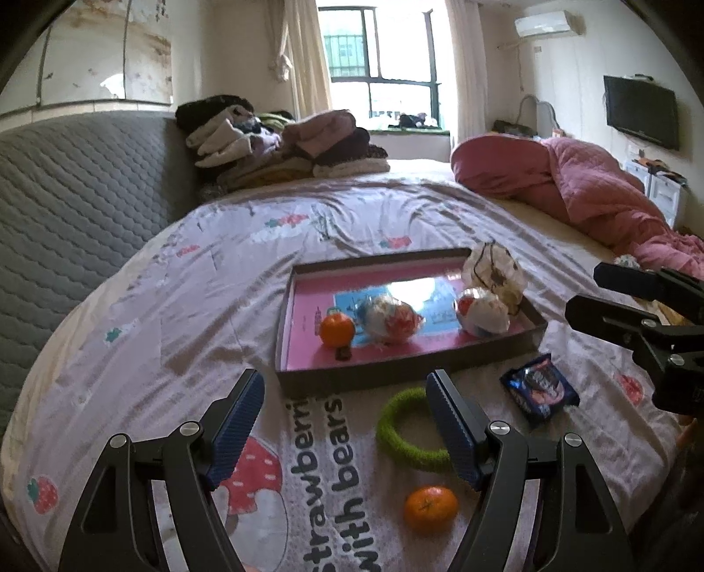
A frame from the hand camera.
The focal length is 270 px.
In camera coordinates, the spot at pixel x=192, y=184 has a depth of 1.08 m.
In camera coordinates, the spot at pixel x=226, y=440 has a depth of 0.07 m.
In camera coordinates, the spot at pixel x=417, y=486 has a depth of 0.17 m.
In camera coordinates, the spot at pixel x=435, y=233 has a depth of 0.55 m.
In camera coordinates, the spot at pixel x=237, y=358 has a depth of 0.30 m.
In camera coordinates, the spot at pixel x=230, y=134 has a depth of 1.03 m.
